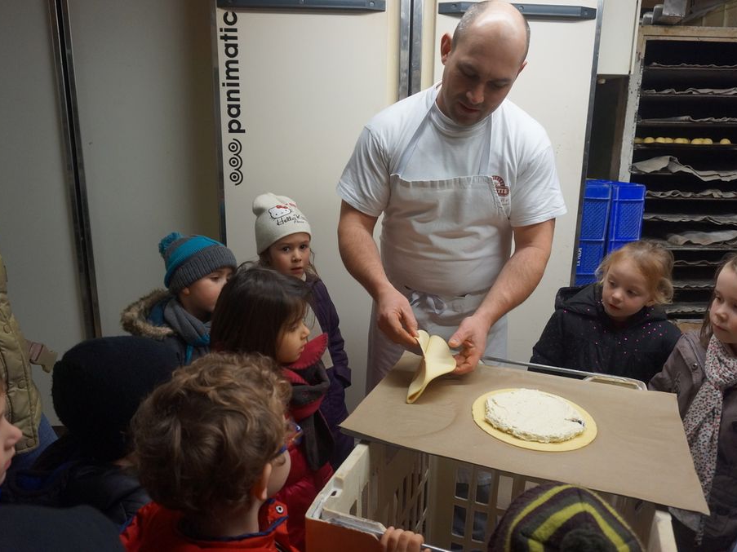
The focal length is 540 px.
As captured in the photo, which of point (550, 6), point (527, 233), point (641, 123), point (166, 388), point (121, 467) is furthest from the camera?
point (641, 123)

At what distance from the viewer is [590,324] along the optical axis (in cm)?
154

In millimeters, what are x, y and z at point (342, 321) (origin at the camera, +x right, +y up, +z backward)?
(-103, -180, -2144)

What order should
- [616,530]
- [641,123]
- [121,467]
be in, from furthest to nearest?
[641,123]
[121,467]
[616,530]

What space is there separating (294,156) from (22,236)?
1.17 metres

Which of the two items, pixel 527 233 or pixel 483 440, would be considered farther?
pixel 527 233

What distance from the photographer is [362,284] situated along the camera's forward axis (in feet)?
4.68

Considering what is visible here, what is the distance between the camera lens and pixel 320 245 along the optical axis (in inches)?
81.5

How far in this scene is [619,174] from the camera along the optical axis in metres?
2.48

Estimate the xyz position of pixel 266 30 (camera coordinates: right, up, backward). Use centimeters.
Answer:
(-35, 83, -184)

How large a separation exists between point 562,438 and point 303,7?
5.14 ft

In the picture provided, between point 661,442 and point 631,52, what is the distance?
168cm

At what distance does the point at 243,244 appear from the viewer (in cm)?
202

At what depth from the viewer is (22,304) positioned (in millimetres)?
2254

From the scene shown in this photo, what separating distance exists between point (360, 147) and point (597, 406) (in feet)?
2.82

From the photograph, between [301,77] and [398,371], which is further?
[301,77]

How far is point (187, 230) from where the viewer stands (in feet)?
7.59

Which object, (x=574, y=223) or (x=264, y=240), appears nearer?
(x=264, y=240)

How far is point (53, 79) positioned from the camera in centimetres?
205

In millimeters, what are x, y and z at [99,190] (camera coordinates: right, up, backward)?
(-1104, 351, -2227)

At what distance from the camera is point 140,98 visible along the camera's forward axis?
217cm

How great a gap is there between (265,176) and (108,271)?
877 mm

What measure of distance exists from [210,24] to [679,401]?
1.92m
